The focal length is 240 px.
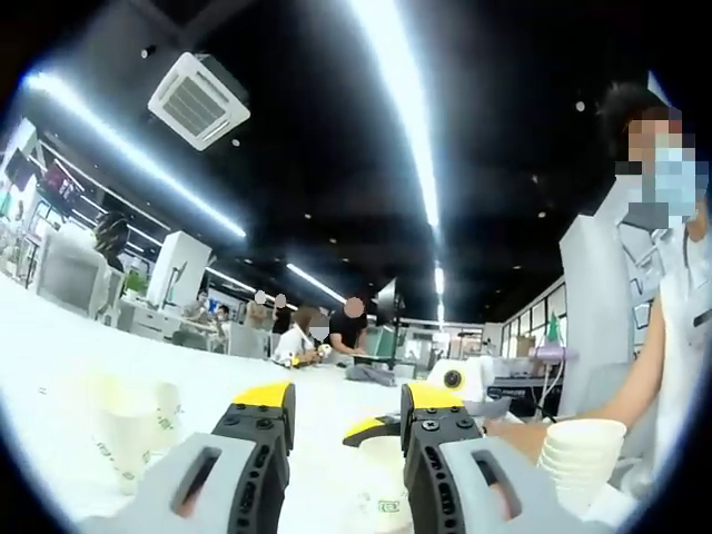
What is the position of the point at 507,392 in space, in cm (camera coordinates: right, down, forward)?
(182.8, 133.2, 210.2)

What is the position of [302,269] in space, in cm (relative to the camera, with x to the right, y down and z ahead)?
(-115.4, -21.1, 528.2)

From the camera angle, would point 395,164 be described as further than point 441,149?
Yes

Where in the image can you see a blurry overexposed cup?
(139, 428)

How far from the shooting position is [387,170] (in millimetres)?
2273

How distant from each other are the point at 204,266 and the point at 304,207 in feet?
11.660

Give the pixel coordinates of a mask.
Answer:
(675, 184)

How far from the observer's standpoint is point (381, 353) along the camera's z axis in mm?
1920

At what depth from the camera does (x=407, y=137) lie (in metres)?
1.826

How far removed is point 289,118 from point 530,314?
6155 millimetres

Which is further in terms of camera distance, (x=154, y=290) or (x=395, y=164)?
(x=154, y=290)

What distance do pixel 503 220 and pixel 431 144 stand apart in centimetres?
150.2

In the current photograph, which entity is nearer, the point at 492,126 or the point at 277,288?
the point at 492,126

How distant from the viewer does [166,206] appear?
3.464 metres

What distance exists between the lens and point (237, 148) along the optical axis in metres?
2.128

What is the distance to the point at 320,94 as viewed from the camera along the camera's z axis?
4.906 ft

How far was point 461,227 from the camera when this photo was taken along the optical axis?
290.4 centimetres

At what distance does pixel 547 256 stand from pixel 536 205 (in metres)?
1.388

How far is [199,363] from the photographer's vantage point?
2.010 ft
